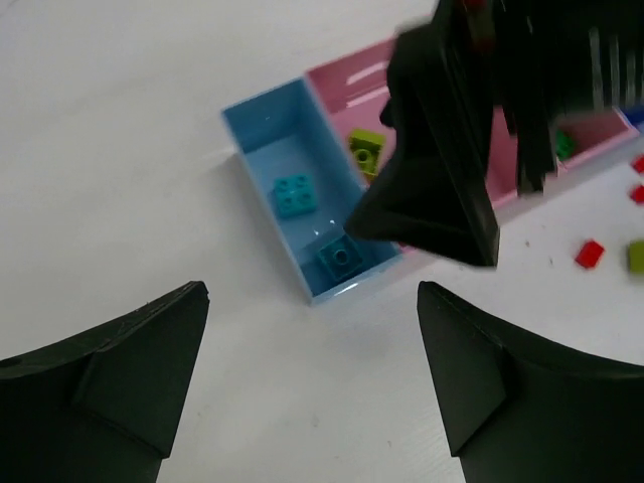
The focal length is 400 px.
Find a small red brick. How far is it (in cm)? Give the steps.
Pixel: (591, 252)
Endpoints: (582, 266), (598, 243)
Apparent size = √((598 - 582)² + (266 - 243)²) = 28 px
Physical size ≈ 2.7 cm
Distance = focal length × physical size / apparent size = 400 × 2.7 / 28 = 38.6 cm
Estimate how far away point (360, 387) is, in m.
0.34
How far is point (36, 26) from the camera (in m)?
0.39
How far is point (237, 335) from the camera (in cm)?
33.8
